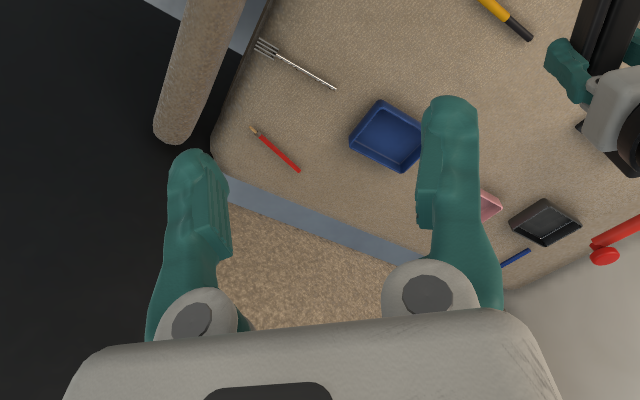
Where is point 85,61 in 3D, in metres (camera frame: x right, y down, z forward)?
(-0.424, -0.251, 0.603)

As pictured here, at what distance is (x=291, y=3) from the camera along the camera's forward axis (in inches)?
17.28

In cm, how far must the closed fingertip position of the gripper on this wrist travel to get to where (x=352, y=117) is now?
44.3

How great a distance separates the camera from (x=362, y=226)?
749 millimetres

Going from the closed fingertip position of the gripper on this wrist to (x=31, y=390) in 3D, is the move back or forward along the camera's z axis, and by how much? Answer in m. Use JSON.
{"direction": "forward", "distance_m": 0.191}

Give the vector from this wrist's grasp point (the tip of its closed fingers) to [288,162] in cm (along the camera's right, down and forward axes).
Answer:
(-5.6, -4.9, 48.1)

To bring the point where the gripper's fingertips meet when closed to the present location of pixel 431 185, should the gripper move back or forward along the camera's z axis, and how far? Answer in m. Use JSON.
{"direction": "back", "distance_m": 0.037}

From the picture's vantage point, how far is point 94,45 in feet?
2.104

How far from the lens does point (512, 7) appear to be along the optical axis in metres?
0.430

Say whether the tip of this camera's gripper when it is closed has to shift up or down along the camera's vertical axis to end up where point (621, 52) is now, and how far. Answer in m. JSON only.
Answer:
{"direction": "up", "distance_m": 0.089}

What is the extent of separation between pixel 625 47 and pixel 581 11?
4.1 cm

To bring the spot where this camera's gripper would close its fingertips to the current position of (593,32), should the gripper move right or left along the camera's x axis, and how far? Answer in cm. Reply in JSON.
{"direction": "right", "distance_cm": 19.8}

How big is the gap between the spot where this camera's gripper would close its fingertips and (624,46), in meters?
0.269

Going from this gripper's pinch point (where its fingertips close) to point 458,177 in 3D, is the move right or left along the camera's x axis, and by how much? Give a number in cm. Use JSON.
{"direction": "right", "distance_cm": 3.7}

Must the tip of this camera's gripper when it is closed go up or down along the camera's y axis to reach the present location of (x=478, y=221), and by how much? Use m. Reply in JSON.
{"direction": "down", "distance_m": 0.024}

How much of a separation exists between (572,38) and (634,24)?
3.6 cm

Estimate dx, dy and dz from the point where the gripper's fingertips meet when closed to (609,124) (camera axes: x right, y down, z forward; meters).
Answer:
(0.180, -0.027, 0.084)

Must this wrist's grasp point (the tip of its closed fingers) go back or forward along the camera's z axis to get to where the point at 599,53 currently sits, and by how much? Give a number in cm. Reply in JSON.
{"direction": "forward", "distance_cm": 12.5}

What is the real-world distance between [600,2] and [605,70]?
0.166 ft

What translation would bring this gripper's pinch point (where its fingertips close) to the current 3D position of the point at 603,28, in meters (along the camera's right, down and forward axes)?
(0.204, -0.104, 0.117)
